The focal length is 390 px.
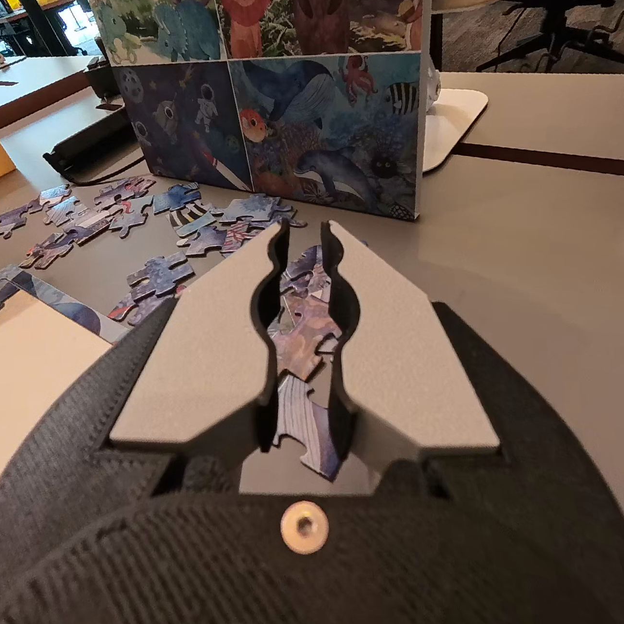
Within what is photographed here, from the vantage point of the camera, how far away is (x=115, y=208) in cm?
37.1

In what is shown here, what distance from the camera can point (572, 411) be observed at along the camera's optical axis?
0.585 ft

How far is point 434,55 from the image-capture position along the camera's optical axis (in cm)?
169.5

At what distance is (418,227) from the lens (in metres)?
0.272

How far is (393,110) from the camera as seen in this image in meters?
0.230

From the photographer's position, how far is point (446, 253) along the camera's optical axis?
0.822 ft

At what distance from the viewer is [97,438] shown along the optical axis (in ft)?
0.221

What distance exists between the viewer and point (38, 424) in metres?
0.069

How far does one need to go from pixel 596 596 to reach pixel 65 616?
62 mm

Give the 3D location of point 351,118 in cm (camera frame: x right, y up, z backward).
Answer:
(2.7, 13.4, -24.9)

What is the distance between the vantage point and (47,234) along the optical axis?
14.73 inches

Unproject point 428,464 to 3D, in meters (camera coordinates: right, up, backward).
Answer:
(0.018, -0.023, -0.066)

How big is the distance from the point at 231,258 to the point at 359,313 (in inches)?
1.61

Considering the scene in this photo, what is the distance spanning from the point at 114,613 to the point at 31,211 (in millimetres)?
486

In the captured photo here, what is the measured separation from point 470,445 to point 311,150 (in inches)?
10.31

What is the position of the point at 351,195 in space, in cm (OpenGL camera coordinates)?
(3.0, 9.2, -28.9)
